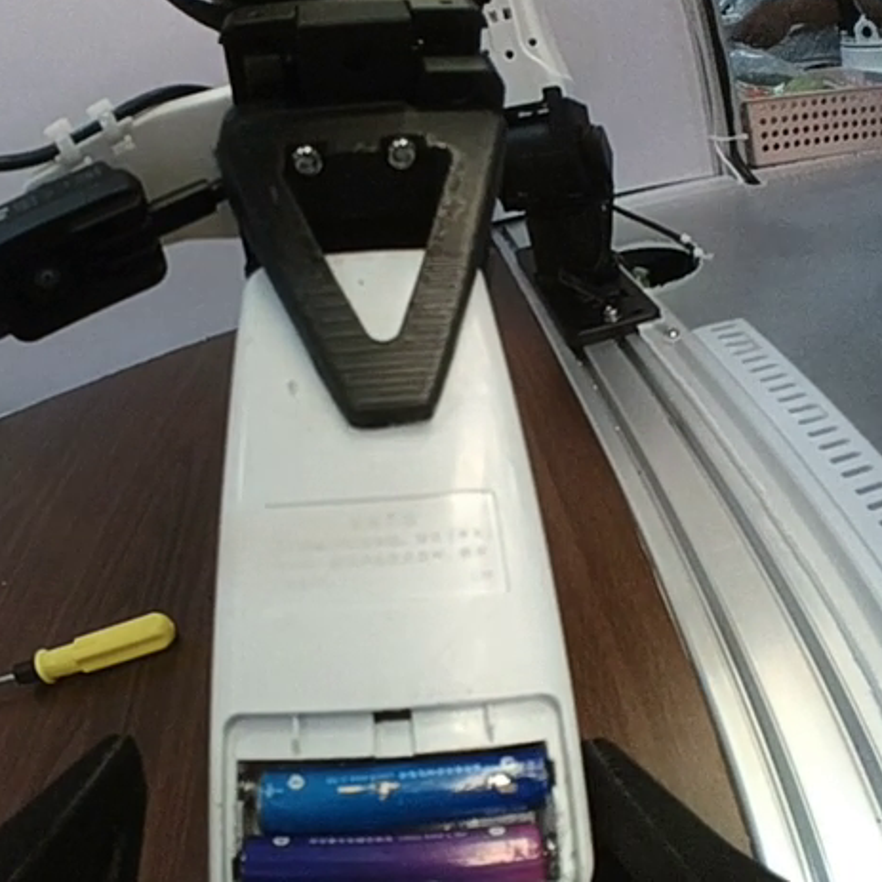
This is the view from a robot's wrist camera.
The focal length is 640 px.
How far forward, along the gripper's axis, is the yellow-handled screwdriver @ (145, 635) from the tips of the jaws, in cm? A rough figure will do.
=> The yellow-handled screwdriver @ (145, 635) is 17 cm ahead.
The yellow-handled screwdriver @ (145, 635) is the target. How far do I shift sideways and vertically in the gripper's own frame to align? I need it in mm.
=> You'd move 104 mm left and 122 mm down.
